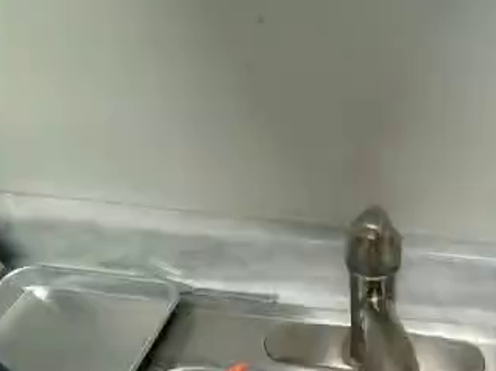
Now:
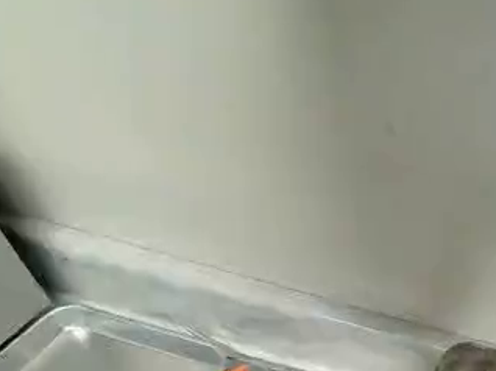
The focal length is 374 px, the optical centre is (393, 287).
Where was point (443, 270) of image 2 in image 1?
[354, 166]
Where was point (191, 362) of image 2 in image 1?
[148, 301]
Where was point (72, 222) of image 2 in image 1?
[8, 185]
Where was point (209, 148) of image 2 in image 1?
[103, 78]
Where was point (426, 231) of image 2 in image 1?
[326, 127]
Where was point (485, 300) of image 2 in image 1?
[401, 191]
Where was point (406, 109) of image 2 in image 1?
out of view
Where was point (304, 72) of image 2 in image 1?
out of view
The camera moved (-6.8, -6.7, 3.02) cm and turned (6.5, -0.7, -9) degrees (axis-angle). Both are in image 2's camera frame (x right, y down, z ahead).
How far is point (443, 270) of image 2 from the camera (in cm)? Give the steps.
Match in image 1: (354, 166)
Lens distortion: small
Corrected for the turn = (354, 166) rotated by (-6.5, 0.7, 9) degrees = (375, 207)
Parallax in x = 375 - 443 = -68 px
Pixels from centre = 375 - 393 = -18 px
Depth = (focal length * move right - pixels from centre * move ahead) / parallax = (374 * (-6.8) - (-18) * 3.02) / (-68) = (-2543.2 - (-54.36)) / (-68) = -2488.84 / (-68) = 36.6 cm
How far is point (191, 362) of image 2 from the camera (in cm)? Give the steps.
Match in image 1: (148, 301)
Lens distortion: small
Corrected for the turn = (148, 301) rotated by (-6.5, 0.7, 9) degrees = (151, 305)
Parallax in y = 305 - 362 = -57 px
Pixels from centre = 305 - 287 = 18 px
Depth = (focal length * move down - pixels from centre * move ahead) / parallax = (374 * (-6.7) - 18 * 3.02) / (-57) = (-2505.8 - 54.36) / (-57) = -2560.16 / (-57) = 44.9 cm
